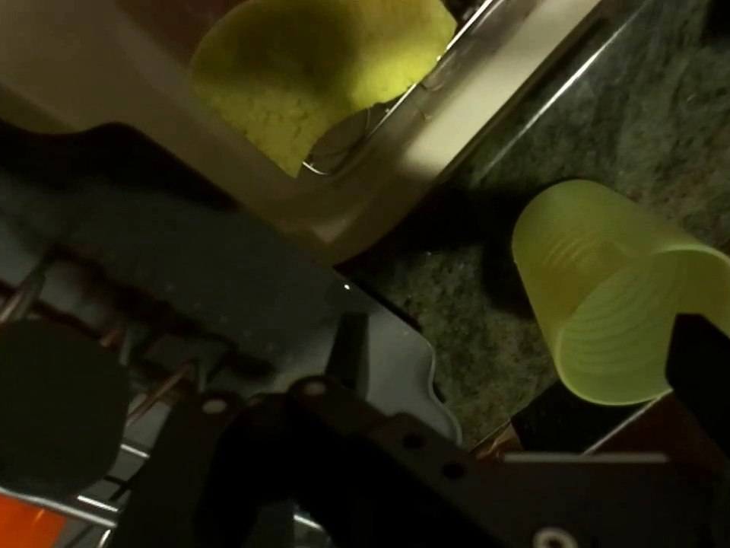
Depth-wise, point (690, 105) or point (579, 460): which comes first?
point (579, 460)

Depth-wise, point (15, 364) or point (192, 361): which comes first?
point (15, 364)

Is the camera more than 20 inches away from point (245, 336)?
no

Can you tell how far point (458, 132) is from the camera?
about 10.6 inches

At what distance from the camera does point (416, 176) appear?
about 10.9 inches

